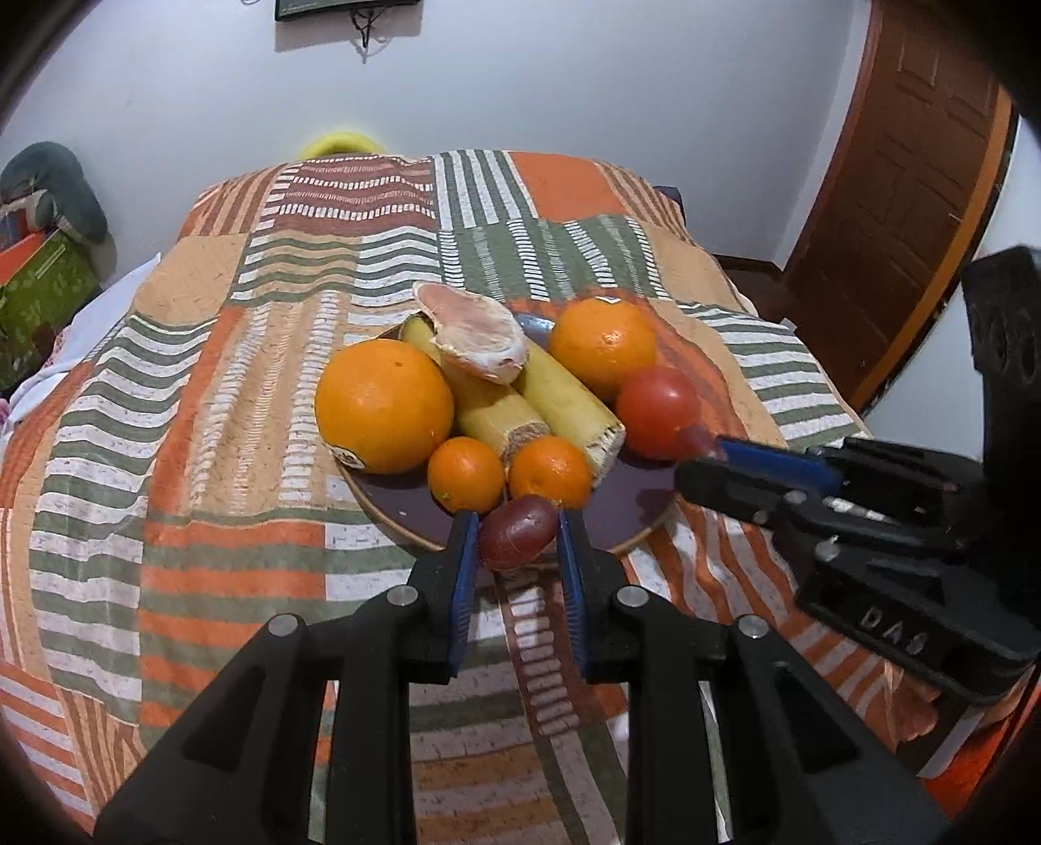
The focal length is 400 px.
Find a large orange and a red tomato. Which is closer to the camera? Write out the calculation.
Large orange: at (384, 409), depth ≈ 15.1 cm
Red tomato: at (659, 403), depth ≈ 19.1 cm
Depths: 15.1 < 19.1
Closer: large orange
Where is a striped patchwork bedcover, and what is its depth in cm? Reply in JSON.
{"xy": [200, 441], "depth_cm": 17.0}
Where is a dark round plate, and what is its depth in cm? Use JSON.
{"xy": [634, 497], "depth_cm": 19.2}
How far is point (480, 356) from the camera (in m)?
0.161
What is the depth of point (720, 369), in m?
0.278
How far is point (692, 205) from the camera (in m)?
1.413
